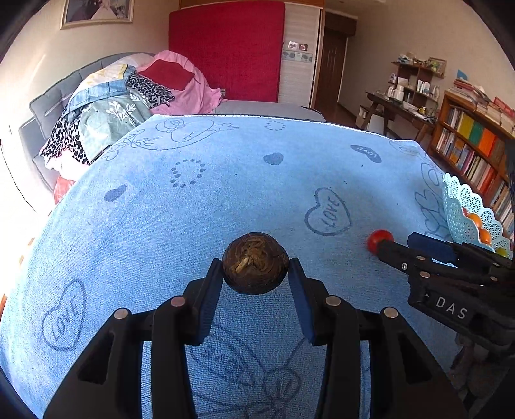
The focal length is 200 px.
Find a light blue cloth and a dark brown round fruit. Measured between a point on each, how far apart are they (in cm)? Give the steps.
Light blue cloth: pixel (142, 226), depth ≈ 18.2 cm
Dark brown round fruit: pixel (254, 262), depth ≈ 10.7 cm
Difference across the image ≈ 11.8 cm
Depth difference = 18.2 - 10.7 = 7.5 cm
Straight-line distance = sqrt(difference across the image^2 + depth difference^2) = sqrt(11.8^2 + 7.5^2) = 14.0 cm
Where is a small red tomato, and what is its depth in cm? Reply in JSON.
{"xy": [378, 236], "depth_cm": 17.0}
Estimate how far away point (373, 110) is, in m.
2.051
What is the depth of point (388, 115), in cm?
203.7
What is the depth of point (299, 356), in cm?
11.2
